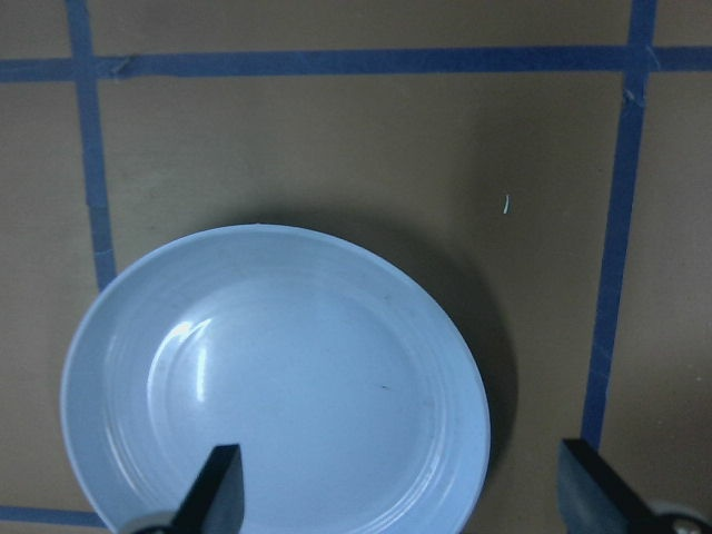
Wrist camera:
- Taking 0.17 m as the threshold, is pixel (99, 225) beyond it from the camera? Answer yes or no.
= Yes
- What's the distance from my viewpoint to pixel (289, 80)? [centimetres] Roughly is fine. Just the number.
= 22
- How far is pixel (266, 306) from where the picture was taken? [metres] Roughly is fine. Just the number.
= 0.25
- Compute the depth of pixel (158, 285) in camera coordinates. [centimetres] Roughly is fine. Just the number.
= 24
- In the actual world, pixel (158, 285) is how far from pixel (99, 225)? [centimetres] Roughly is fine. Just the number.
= 4
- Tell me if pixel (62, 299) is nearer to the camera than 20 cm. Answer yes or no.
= No
